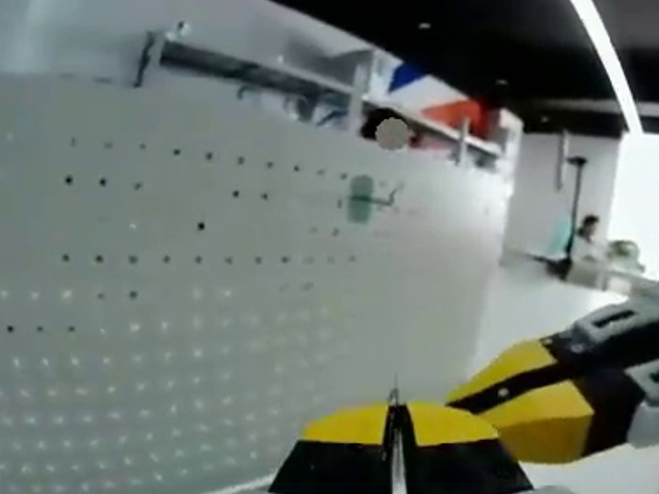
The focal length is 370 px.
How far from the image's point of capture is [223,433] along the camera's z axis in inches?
12.33

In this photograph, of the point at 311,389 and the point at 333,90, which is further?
the point at 333,90

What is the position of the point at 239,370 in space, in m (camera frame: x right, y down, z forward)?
(-0.082, 0.108, 0.312)

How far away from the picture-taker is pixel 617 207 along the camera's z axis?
412.3 centimetres

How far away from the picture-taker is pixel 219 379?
11.88 inches

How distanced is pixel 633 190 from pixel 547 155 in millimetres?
1428

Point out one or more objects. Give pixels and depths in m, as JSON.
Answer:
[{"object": "metal rail", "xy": [248, 72], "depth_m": 2.381}, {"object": "white perforated mounting plate", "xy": [176, 270], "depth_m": 0.264}]

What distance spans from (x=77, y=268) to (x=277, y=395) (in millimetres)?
217

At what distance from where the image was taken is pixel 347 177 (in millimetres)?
341

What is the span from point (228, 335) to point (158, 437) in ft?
0.387

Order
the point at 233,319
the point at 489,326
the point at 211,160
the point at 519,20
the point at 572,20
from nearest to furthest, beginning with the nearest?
1. the point at 211,160
2. the point at 233,319
3. the point at 489,326
4. the point at 572,20
5. the point at 519,20

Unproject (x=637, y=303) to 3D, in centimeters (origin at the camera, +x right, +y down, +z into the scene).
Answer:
(14.6, 3.0, 13.3)

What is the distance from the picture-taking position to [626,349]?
11.8cm

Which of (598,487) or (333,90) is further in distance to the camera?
(333,90)

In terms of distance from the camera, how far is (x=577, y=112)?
4368 millimetres

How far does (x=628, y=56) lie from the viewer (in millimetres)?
2568

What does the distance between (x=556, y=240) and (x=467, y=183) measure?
1.959 m

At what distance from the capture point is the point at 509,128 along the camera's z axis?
4450 millimetres
